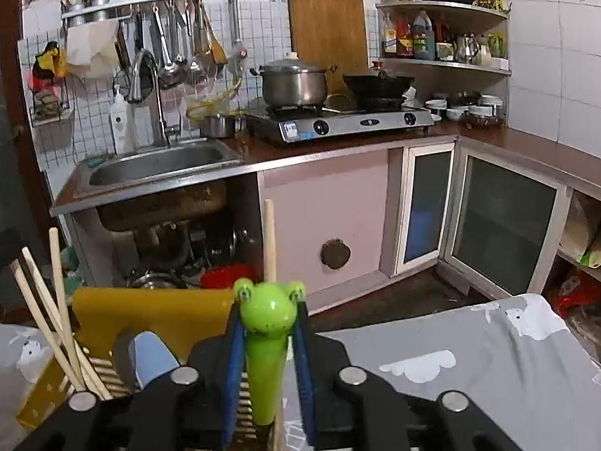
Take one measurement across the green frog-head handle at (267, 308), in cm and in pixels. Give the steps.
Physical size ≈ 1.8 cm
Endpoints: (266, 334), (269, 283)
Size in pixels = sqrt((269 - 266)^2 + (334 - 283)^2) = 51 px
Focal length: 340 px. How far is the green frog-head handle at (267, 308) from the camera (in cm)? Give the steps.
Distance from the camera = focal length * physical size / size in pixels = 340 * 1.8 / 51 = 12.0 cm
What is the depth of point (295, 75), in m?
1.09
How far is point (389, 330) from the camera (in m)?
0.34
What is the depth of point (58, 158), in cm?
123.4
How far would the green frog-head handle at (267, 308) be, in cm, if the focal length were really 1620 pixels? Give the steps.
Distance from the camera = focal length * physical size / size in pixels = 1620 * 1.8 / 51 = 57.2 cm
